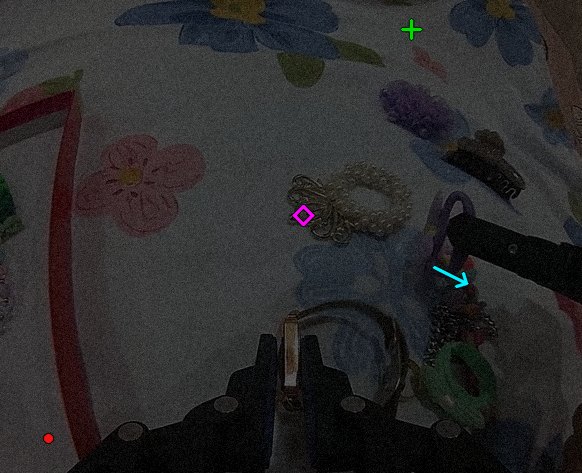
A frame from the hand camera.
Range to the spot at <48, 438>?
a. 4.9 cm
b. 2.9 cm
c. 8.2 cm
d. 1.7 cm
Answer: c. 8.2 cm
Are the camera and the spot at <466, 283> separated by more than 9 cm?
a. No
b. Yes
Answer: b. Yes
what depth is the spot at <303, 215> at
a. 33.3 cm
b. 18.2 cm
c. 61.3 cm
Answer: b. 18.2 cm
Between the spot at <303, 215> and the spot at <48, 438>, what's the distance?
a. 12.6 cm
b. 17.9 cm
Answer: b. 17.9 cm
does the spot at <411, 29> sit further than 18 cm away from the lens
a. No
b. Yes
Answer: b. Yes
